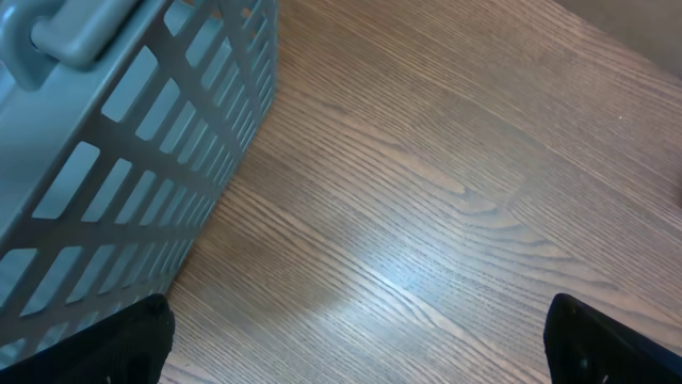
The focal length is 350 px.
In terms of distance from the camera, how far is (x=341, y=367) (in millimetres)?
323

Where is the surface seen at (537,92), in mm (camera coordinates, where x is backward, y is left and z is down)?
(-382, -217, -112)

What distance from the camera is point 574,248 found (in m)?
0.357

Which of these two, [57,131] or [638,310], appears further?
[638,310]

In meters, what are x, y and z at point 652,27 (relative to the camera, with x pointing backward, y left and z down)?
(-0.401, -0.362, -0.193)

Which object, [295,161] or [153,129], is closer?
[153,129]

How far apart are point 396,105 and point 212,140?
21.8cm

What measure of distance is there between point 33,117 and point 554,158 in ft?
1.378

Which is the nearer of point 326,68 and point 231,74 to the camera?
point 231,74

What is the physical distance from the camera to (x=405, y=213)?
35.0 cm

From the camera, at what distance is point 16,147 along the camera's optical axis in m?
0.072

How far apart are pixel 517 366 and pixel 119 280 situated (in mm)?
349

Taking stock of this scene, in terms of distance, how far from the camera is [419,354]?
12.98 inches

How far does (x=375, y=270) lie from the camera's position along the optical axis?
0.339m

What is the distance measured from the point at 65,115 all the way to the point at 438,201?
32.3cm

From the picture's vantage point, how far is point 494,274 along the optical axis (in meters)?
0.347

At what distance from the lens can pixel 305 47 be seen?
1.218 feet
